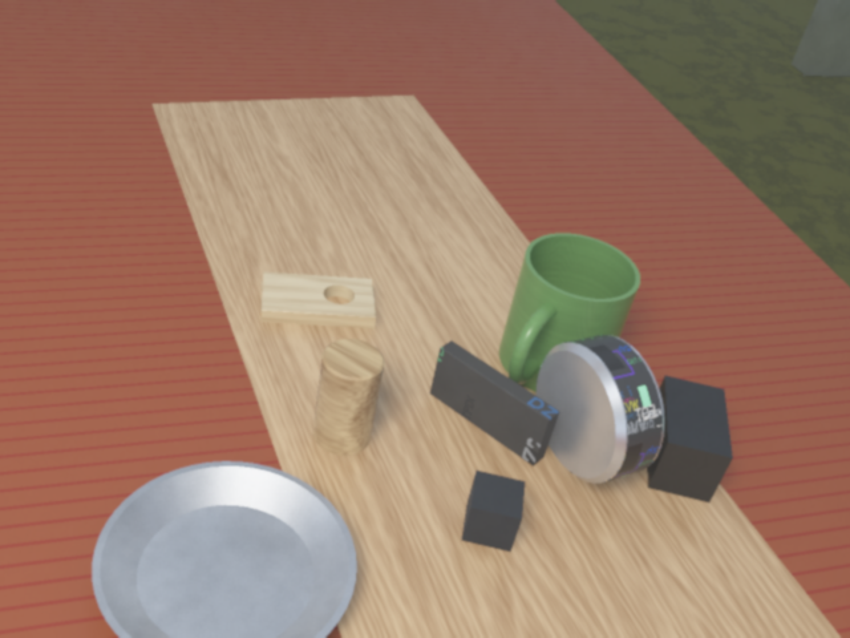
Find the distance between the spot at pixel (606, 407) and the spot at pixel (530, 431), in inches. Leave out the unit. 2
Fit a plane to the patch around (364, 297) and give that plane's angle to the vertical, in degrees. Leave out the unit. 90
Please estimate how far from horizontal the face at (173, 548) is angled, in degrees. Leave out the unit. 0
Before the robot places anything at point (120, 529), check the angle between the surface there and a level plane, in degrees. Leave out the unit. 36
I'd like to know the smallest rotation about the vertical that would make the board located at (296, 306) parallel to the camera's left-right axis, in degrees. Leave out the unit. 6
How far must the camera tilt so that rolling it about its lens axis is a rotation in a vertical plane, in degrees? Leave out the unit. 37
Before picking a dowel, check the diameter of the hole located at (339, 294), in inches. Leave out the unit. 1
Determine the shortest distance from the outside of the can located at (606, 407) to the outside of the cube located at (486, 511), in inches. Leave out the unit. 2
